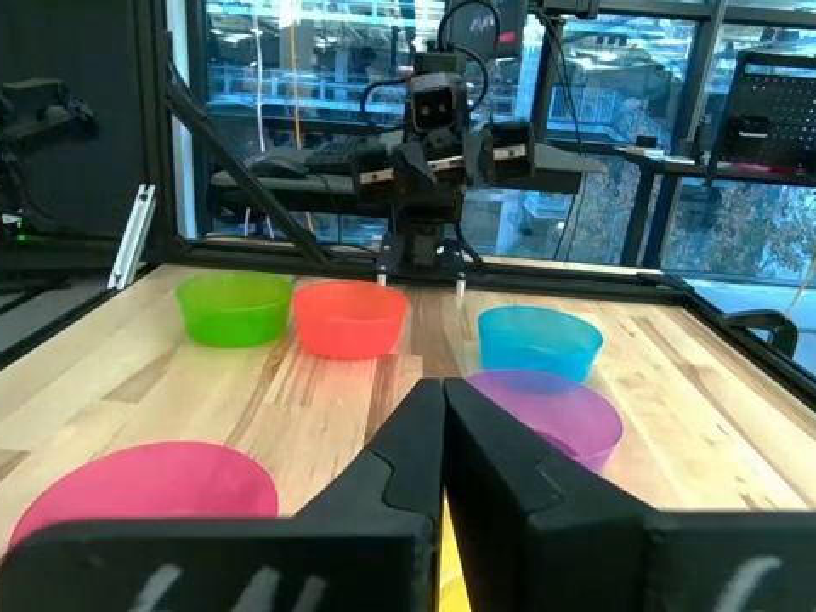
To keep the green bowl near (254, 313) in view, which half of the photo should you cover, the right or left?
Right.
Poking the green bowl near (254, 313) so it moves away from the image's vertical centre line: right or left side?
Right.
